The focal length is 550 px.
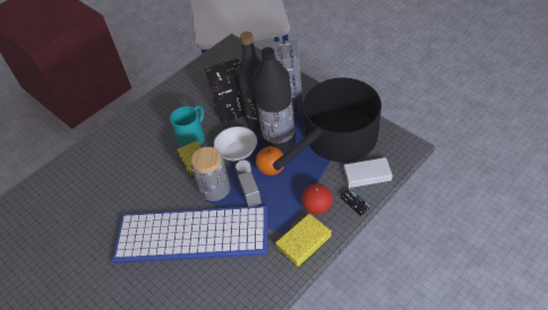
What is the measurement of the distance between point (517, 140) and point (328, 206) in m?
1.653

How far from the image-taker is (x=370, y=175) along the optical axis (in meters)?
1.363

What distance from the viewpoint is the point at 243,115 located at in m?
1.565

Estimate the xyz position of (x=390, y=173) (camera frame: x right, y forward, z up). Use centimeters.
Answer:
(28.8, 136.2, -4.6)

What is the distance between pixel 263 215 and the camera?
1.330 metres

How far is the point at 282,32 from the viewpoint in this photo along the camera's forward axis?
253.4cm

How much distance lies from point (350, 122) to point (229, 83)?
34.5 cm

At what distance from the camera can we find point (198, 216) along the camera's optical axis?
1344 millimetres

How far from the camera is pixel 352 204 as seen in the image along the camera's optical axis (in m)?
1.319

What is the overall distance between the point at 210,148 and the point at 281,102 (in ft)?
0.667

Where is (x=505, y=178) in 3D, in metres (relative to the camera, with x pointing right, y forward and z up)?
(1.045, 2.451, -0.105)

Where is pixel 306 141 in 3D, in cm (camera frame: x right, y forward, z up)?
(7.7, 132.1, 3.1)

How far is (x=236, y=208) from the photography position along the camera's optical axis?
135.1 centimetres

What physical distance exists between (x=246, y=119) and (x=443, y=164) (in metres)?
1.330

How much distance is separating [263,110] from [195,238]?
0.346 metres

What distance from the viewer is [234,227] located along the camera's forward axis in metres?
1.313

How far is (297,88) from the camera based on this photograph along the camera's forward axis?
146.6cm

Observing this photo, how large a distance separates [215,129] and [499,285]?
4.381 ft
